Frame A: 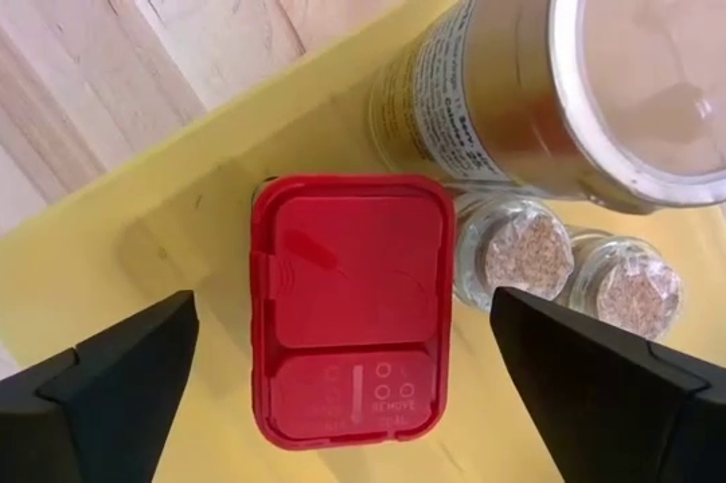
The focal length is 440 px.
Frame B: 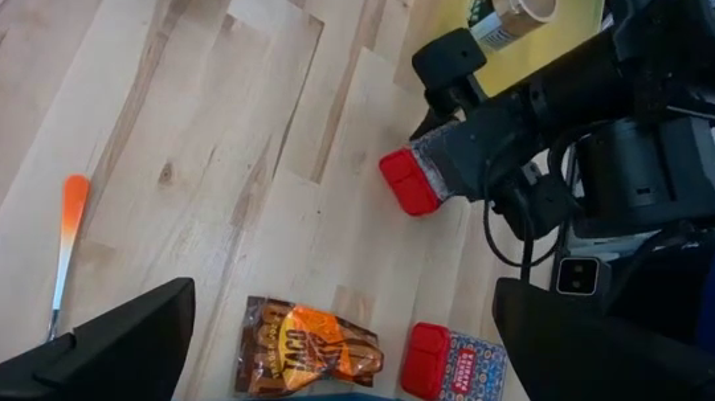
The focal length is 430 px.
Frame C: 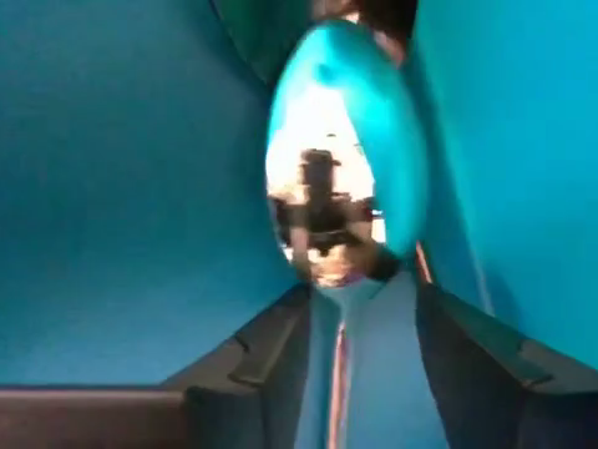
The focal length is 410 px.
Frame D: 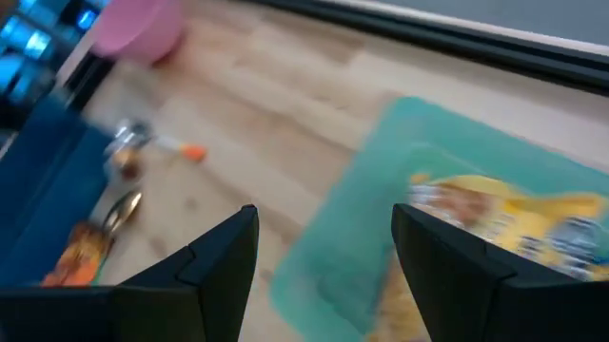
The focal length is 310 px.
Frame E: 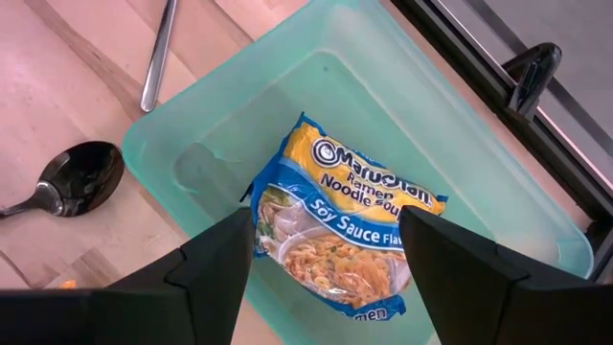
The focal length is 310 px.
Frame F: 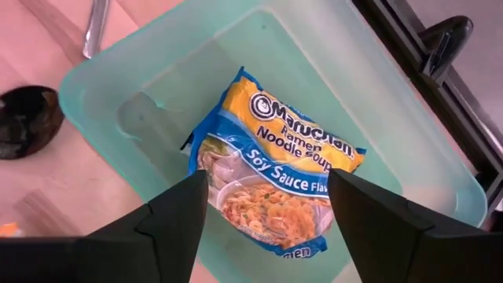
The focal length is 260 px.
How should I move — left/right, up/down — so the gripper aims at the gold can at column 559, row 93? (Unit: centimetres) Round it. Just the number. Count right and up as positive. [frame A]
(+3, +5)
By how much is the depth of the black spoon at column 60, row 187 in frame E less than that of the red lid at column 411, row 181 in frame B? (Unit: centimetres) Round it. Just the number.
20
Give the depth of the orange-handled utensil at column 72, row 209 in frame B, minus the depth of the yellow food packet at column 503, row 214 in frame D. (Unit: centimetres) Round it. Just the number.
12
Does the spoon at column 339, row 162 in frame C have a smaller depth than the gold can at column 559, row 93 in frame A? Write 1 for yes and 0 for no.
0
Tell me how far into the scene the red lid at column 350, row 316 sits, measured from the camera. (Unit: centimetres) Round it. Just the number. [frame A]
10
